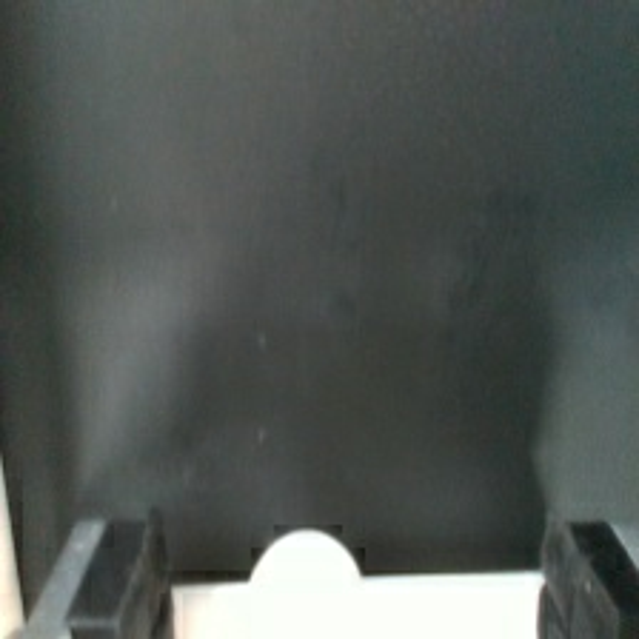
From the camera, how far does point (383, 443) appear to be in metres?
0.10

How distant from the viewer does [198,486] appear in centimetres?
9.6

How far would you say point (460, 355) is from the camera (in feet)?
0.30

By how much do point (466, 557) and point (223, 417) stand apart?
0.184 feet

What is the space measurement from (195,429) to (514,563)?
71mm

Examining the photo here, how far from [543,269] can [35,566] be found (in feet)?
0.37

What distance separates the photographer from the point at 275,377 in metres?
0.09

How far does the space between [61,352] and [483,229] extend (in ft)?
0.27

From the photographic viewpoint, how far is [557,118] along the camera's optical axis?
0.271ft

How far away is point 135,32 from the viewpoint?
7.8 centimetres

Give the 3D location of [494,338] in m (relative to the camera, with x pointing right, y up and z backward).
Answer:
(0.034, -0.003, -0.091)

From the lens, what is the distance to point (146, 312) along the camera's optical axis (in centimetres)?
8.8

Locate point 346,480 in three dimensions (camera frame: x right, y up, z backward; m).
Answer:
(0.005, -0.020, -0.096)

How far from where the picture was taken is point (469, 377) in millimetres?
92

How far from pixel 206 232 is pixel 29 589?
6.3 cm

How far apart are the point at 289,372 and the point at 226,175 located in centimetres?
2.5

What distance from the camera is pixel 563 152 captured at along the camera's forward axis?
8.4 centimetres

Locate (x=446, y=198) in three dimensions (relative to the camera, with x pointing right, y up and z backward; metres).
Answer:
(0.023, 0.012, -0.085)
